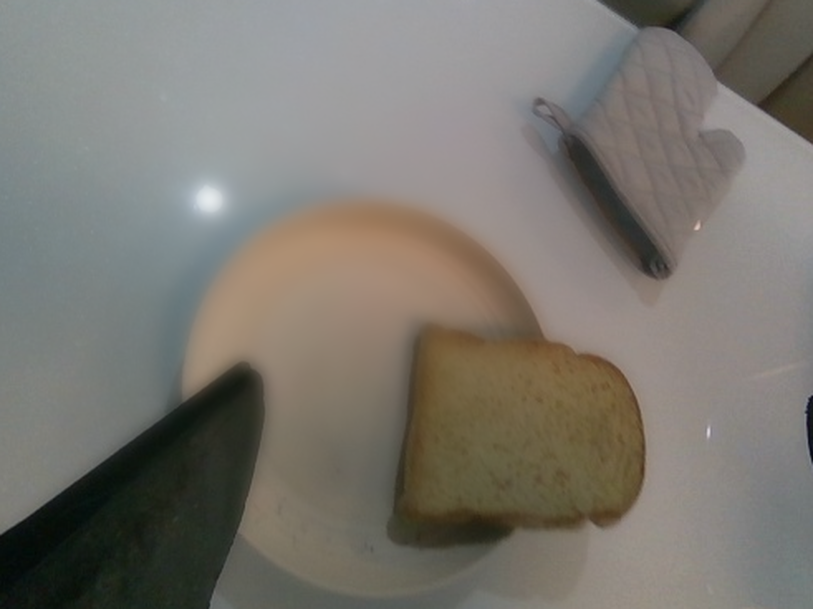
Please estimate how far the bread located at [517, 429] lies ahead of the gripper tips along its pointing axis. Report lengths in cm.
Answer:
19.1 cm
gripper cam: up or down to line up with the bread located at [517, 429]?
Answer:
down
